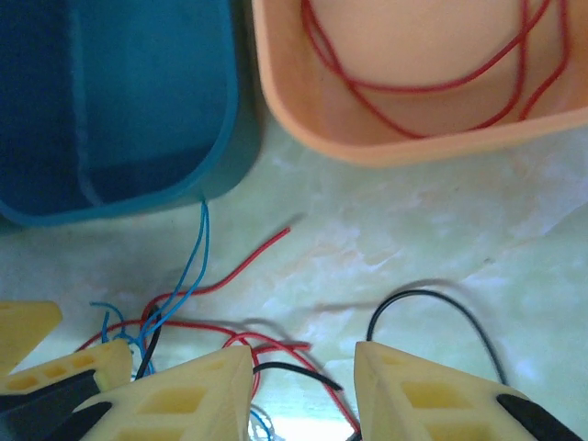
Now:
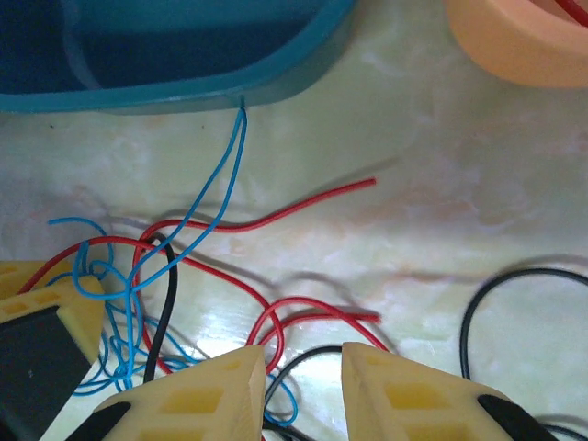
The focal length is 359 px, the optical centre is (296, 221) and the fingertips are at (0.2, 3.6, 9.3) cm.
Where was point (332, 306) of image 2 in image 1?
[274, 341]
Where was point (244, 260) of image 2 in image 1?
[207, 314]
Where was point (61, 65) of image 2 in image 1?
[74, 192]
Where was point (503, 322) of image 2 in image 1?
[397, 338]
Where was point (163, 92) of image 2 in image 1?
[145, 199]
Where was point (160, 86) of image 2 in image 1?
[144, 196]
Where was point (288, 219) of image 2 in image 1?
[235, 279]
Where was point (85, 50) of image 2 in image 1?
[93, 180]
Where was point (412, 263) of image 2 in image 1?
[324, 300]
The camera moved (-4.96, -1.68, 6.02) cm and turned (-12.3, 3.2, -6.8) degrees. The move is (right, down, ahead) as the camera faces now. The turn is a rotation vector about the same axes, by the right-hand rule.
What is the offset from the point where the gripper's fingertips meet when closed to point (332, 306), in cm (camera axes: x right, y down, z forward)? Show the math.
In image 1: (274, 341)
Lens distortion: small
With the camera's turn undone = (274, 341) rotated by (12.3, -3.2, 6.8) degrees = (246, 256)
Parallax in x = 246 − 332 = -86 px
Pixels from centre = 246 − 296 = -50 px
Depth = (focal length × move right − pixels from centre × move ahead) ÷ parallax = (359 × (-4.96) − (-50) × 6.02) ÷ (-86) = (-1780.64 − (-301)) ÷ (-86) = -1479.64 ÷ (-86) = 17.2 cm
Right of the camera = (x − centre x) × depth ÷ focal length = (332 − 296) × 17.2 ÷ 359 = 1.7 cm
Down from the camera = (y − centre y) × depth ÷ focal length = (306 − 221) × 17.2 ÷ 359 = 4.1 cm
Offset = (right, down, depth) − fingertips = (1.7, 4.1, 17.2) − (0.2, 3.6, 9.3) = (1.5, 0.5, 7.9) cm
Is that point where the fingertips would close? no
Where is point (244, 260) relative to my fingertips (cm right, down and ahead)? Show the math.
In image 1: (207, 314)
Lens distortion: small
With the camera's turn undone = (207, 314) rotated by (12.3, -3.2, 6.8) degrees = (182, 224)
Parallax in x = 182 − 244 = -62 px
Pixels from centre = 182 − 296 = -114 px
Depth = (focal length × move right − pixels from centre × move ahead) ÷ parallax = (359 × (-4.96) − (-114) × 6.02) ÷ (-62) = (-1780.64 − (-686.28)) ÷ (-62) = -1094.36 ÷ (-62) = 17.7 cm
Right of the camera = (x − centre x) × depth ÷ focal length = (244 − 296) × 17.7 ÷ 359 = -2.6 cm
Down from the camera = (y − centre y) × depth ÷ focal length = (260 − 221) × 17.7 ÷ 359 = 1.9 cm
Offset = (right, down, depth) − fingertips = (-2.6, 1.9, 17.7) − (0.2, 3.6, 9.3) = (-2.8, -1.7, 8.4) cm
Is that point where the fingertips would close? no
